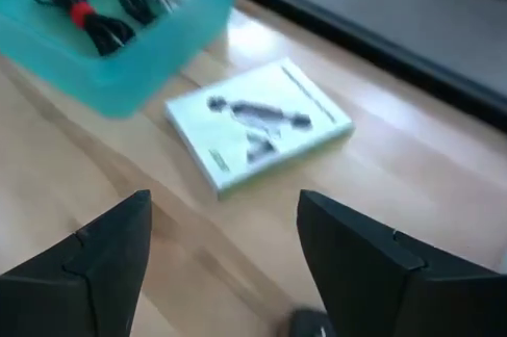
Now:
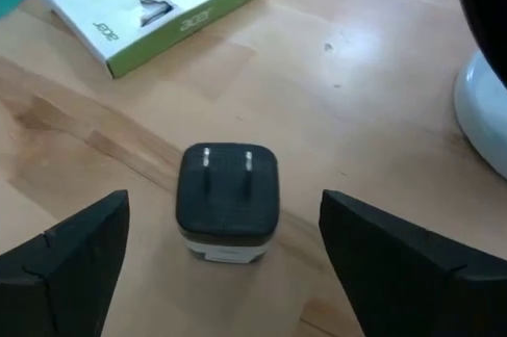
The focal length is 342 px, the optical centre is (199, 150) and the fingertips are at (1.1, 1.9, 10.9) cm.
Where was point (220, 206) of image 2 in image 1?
out of view
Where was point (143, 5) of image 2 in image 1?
[249, 140]
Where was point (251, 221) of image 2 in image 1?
out of view
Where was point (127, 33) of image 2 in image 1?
[237, 167]
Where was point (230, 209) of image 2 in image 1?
out of view
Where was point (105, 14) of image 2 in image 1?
[219, 143]
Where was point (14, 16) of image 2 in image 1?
[136, 118]
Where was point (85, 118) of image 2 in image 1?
[195, 232]
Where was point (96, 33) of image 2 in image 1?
[211, 161]
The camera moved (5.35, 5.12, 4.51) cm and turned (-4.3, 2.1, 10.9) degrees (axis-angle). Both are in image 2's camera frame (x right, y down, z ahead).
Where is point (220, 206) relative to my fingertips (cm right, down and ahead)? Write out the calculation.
Same point in image 1: out of view, so can't triangulate
Depth by eye ≈ 10.1 cm
Right of the camera = (x - centre x) · depth / focal length = (220 - 199) · 10.1 / 342 = 0.6 cm
Down from the camera = (y - centre y) · depth / focal length = (206 - 150) · 10.1 / 342 = 1.7 cm
Offset = (right, down, depth) - fingertips = (0.6, 1.7, 10.1) - (1.1, 1.9, 10.9) = (-0.5, -0.2, -0.8) cm
Is that point where the fingertips would close? yes
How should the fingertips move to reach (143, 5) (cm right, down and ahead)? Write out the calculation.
Same point in image 1: (249, 140)
Lens distortion: small
Without the rotation = (249, 140) rotated by (4.3, -2.1, -10.9) degrees = (231, 106)
Shift in y = 106 - 5 = 101 px
Pixels from centre = 106 - 150 = -44 px
Depth = (focal length · move down - pixels from centre · move ahead) / shift = (342 · 5.12 - (-44) · 4.51) / 101 = (1751.04 - (-198.44)) / 101 = 1949.48 / 101 = 19.3 cm
Right of the camera = (x - centre x) · depth / focal length = (143 - 199) · 19.3 / 342 = -3.2 cm
Down from the camera = (y - centre y) · depth / focal length = (5 - 150) · 19.3 / 342 = -8.2 cm
Offset = (right, down, depth) - fingertips = (-3.2, -8.2, 19.3) - (1.1, 1.9, 10.9) = (-4.3, -10.1, 8.4) cm
Is that point where the fingertips would close? no
